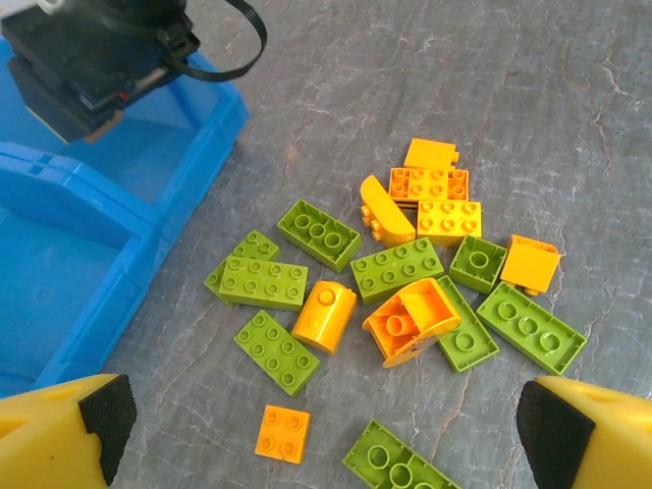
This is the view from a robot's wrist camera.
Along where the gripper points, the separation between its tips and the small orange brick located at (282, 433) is 4.6 in.
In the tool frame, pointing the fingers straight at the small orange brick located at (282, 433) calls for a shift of 1.1 in to the left and 6.2 in down.
